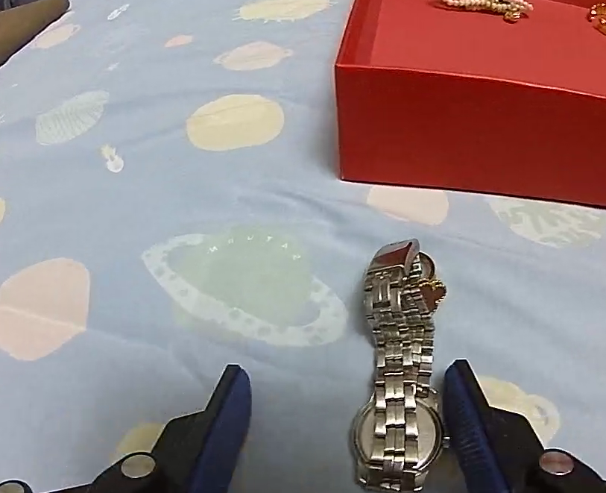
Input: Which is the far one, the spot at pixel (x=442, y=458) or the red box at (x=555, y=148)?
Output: the red box at (x=555, y=148)
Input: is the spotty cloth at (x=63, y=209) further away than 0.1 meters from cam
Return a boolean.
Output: true
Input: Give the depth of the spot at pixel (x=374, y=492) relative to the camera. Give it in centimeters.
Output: 10.3 centimeters
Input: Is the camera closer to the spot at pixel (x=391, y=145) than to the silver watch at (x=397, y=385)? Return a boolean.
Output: false
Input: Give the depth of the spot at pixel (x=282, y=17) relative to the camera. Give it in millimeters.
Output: 278 millimeters
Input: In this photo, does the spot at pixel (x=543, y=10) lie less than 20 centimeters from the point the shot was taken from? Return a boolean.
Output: false
